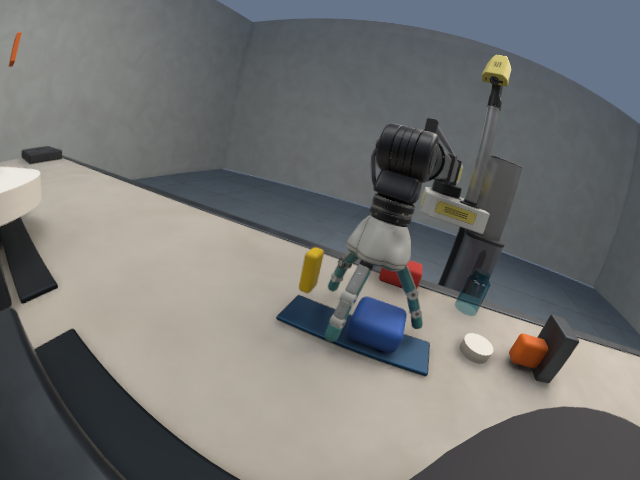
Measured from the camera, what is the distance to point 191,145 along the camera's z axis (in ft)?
17.08

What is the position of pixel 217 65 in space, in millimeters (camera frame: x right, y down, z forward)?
(-2300, -3916, 4873)

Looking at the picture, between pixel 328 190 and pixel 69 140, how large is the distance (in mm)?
5034

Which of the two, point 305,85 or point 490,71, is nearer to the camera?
point 490,71

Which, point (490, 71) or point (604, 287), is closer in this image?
point (490, 71)

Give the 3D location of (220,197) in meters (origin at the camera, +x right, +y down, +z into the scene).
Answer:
(-1.556, -0.665, 3.991)

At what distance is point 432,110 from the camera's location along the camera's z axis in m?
4.45

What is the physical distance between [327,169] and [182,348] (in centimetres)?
552.1

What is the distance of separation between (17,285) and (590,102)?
23.702 ft

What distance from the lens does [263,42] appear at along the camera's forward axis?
17.056ft

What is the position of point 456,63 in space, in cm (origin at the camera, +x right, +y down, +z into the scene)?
(263.9, -341.2, 396.8)

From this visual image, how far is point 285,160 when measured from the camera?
19.193 ft

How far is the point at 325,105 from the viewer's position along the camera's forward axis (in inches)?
203.81

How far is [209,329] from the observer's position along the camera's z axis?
1.110 ft

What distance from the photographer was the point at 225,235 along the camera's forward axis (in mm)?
642

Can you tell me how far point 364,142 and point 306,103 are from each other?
155.3 cm

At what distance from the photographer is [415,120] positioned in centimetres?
462.7

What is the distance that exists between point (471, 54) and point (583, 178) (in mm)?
3380

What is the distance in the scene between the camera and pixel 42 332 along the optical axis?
210 mm

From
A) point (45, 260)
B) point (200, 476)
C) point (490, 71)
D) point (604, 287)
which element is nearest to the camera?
point (200, 476)

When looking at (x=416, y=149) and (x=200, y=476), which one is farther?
(x=416, y=149)

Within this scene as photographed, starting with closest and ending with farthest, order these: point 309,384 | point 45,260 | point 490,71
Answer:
point 309,384, point 45,260, point 490,71

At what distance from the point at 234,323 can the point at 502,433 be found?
34.9cm
